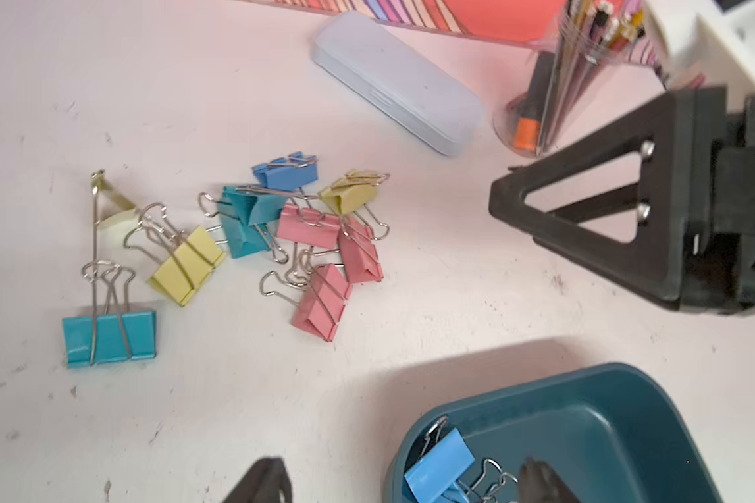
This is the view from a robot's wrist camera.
After turning the picture upside down, would the yellow binder clip near (x=191, y=257) end up nearer the top edge than the dark blue binder clip near (x=287, y=172)?
(A) no
(B) yes
Answer: B
If pixels are streamed from the bottom row upward, does the yellow binder clip near (x=191, y=257) arrive before the dark blue binder clip near (x=287, y=172)?
(A) yes
(B) no
Answer: A
If the robot shifts sideways to the camera's left, does it go away from or toward the yellow binder clip near (x=191, y=257)?
(A) toward
(B) away from
Answer: A
To keep clear of the yellow binder clip near (x=191, y=257), which way should the gripper head, right or left, from the camera's view?
(A) left
(B) right
Answer: B
